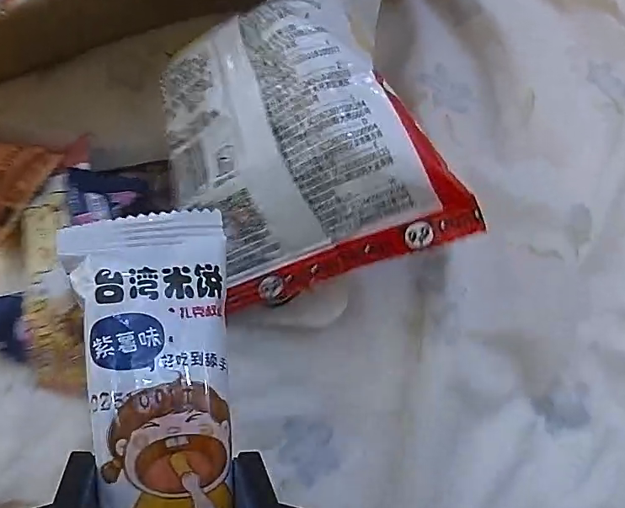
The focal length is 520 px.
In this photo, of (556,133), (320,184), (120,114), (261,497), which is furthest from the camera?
(120,114)

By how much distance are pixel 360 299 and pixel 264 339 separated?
0.112 feet

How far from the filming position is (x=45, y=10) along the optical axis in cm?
13.9

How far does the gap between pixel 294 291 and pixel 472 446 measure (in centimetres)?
7.6

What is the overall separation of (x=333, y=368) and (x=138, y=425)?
7.9cm

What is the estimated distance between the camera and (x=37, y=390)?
6.75 inches

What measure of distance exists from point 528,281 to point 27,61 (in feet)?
0.71

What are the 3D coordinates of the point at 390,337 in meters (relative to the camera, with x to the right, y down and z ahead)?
(0.026, 0.026, 0.166)

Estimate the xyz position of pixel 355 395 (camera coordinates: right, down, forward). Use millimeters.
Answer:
(15, 44, 162)

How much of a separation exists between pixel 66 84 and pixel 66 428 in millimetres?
152

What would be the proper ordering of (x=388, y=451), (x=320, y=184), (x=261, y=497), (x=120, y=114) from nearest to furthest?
(x=261, y=497) → (x=320, y=184) → (x=388, y=451) → (x=120, y=114)

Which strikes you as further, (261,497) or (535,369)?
(535,369)

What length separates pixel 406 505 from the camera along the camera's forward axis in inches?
5.89

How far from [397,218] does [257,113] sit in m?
0.05

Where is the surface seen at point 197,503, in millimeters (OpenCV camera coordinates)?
(-22, 51, 96)

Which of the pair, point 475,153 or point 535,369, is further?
point 475,153

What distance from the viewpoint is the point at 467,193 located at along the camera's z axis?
12.5 centimetres

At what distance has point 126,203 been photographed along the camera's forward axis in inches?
6.62

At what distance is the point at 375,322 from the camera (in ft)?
0.55

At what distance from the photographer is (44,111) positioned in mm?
207

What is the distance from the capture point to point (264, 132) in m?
0.14

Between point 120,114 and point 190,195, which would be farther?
point 120,114

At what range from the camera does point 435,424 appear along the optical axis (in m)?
0.16
